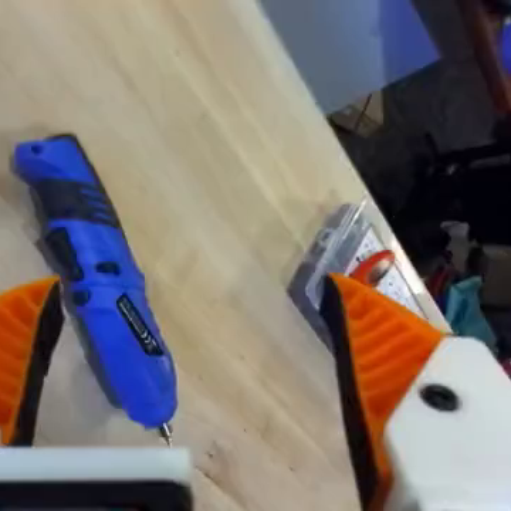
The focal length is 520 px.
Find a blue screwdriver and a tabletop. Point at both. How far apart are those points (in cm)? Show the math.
Blue screwdriver: at (97, 307), depth ≈ 32.4 cm
Tabletop: at (207, 169), depth ≈ 43.5 cm
Difference across the image ≈ 12.7 cm
Depth difference = 43.5 − 32.4 = 11.1 cm
Total distance = √(difference across the image² + depth difference²) = √(12.7² + 11.1²) = 16.9 cm
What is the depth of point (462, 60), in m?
2.547
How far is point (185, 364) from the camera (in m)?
0.410
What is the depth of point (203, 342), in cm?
42.2
